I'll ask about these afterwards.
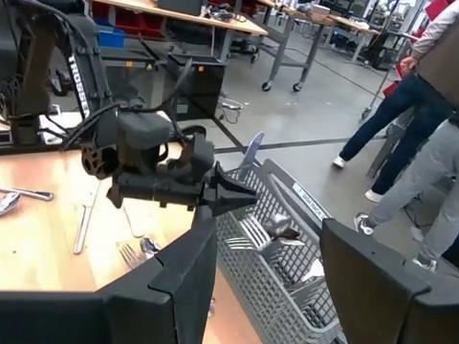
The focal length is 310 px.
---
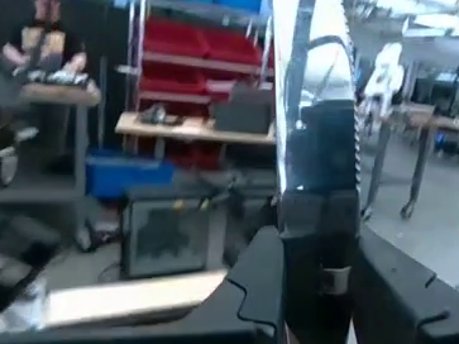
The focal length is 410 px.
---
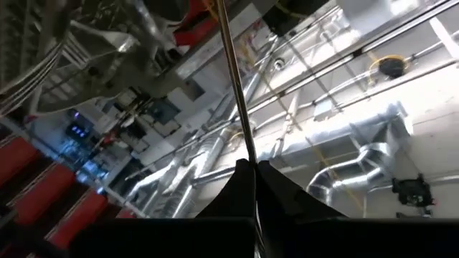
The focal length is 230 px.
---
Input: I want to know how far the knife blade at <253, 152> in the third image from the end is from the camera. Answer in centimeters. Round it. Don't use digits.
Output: Fifty-nine centimetres.
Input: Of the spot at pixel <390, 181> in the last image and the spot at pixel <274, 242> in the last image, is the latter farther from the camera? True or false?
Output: False.
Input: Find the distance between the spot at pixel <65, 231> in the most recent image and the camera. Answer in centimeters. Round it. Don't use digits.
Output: One hundred seventy-three centimetres.
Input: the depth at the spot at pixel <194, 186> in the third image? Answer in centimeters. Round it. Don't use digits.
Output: Four hundred forty-eight centimetres.
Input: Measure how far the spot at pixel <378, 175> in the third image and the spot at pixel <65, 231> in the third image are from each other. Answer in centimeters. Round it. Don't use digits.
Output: Two hundred seventy centimetres.
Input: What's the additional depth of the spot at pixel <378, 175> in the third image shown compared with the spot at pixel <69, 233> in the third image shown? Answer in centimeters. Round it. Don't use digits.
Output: Forty-two centimetres.
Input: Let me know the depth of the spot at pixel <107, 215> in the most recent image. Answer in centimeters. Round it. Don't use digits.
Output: Two hundred centimetres.
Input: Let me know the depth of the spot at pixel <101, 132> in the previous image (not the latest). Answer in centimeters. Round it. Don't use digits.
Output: Four hundred centimetres.
